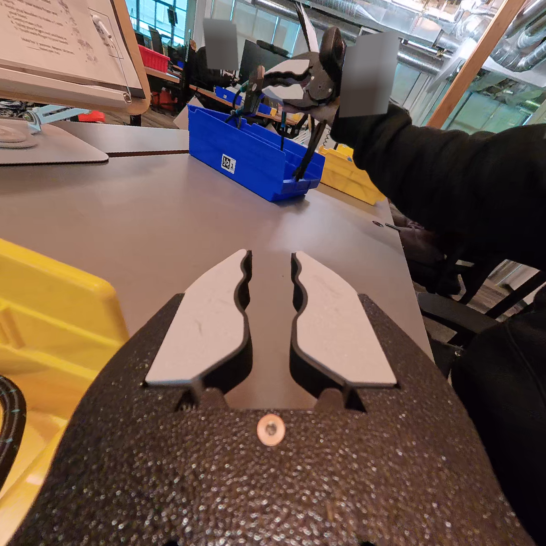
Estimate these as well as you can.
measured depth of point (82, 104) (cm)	30
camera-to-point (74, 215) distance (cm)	26
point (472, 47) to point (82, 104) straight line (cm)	582
